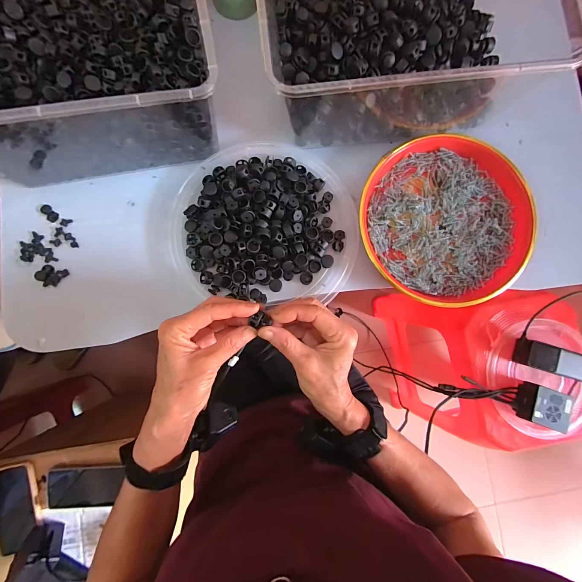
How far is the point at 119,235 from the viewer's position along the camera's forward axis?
37.8 cm

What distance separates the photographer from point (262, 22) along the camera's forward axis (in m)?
0.26

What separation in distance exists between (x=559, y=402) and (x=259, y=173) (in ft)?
2.31

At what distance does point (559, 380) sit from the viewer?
59.9 centimetres

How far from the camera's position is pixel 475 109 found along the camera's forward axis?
1.152 feet

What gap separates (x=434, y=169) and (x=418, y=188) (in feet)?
0.12

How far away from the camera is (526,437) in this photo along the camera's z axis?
1.946ft

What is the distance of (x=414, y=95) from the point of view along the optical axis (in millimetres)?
337

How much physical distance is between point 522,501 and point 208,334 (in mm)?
1394

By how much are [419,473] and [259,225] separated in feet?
1.07

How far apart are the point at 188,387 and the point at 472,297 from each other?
34.7 cm

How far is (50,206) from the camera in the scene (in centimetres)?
37.3

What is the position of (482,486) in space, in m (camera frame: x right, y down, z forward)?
(0.705, 0.716, 1.063)

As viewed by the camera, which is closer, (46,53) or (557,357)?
(46,53)

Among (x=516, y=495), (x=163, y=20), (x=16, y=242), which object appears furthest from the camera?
(x=516, y=495)

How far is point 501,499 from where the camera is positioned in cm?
104.6

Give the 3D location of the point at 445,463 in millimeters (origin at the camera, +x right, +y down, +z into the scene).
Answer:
(607, 672, 1134)

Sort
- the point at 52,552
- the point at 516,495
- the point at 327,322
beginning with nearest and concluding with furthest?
1. the point at 327,322
2. the point at 52,552
3. the point at 516,495

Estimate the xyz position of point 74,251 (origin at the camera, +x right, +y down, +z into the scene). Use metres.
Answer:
(-0.272, -0.050, 0.373)

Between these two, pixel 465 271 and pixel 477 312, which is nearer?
pixel 465 271

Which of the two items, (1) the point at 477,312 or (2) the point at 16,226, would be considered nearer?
(2) the point at 16,226

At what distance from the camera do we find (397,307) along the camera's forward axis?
883mm

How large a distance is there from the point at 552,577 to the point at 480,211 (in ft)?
1.19
